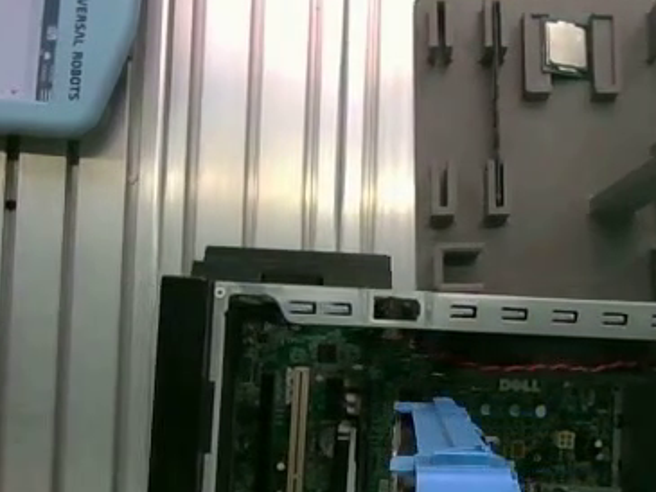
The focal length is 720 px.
- Find the distance between the surface at (543,97) and the camera. Answer in metres.
- 0.478 m
- Distance between the surface at (534,31) and the surface at (608,275) please
Answer in metres.
- 0.172 m
- How far is the surface at (608,275) from where the picture was taken, in metres?
- 0.462 m
- the depth at the surface at (534,31), in metres?
- 0.480 m
- Let me know the depth of the surface at (56,157). Answer in metres.
- 0.508 m
- Measure the straight-line distance from the surface at (556,97) to the surface at (56,157). Answer in metres.
- 0.340 m
- please estimate depth for the surface at (405,65)
Answer in metres.
- 0.500 m
